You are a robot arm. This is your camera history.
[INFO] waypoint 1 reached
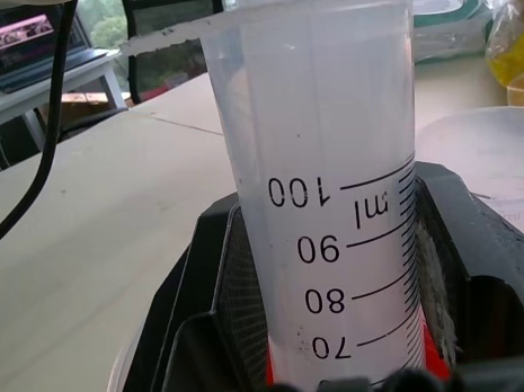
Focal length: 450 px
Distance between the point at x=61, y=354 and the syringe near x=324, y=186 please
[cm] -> 25.7 cm.
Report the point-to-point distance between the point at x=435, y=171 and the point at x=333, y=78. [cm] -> 3.2 cm.
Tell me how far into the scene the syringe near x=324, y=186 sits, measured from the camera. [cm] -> 6.8 cm.
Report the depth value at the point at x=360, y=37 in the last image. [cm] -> 6.3 cm.
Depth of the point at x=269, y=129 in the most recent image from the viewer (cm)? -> 6.8 cm.
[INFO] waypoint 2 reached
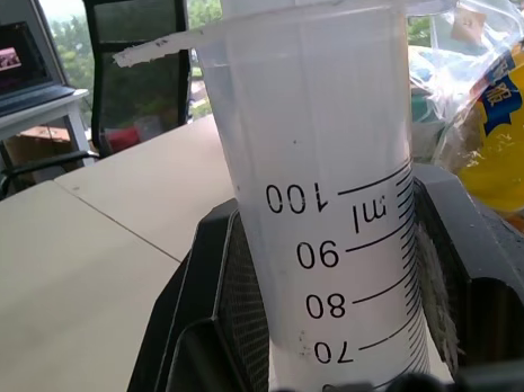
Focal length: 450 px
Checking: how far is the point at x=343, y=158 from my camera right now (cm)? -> 6.7 cm.
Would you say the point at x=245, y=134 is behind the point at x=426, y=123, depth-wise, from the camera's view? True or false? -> False.
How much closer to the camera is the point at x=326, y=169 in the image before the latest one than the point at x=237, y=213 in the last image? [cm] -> 2.0 cm.
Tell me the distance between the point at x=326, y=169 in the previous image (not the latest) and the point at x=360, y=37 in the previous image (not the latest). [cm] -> 2.0 cm.
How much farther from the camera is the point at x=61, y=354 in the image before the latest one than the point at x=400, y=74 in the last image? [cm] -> 20.2 cm.
